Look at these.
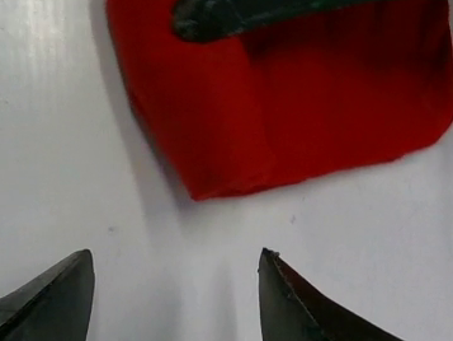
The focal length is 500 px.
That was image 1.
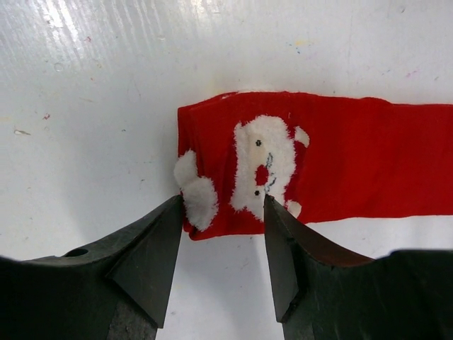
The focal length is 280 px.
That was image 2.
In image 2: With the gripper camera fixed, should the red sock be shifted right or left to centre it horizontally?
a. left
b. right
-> a
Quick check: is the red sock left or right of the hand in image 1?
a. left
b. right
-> b
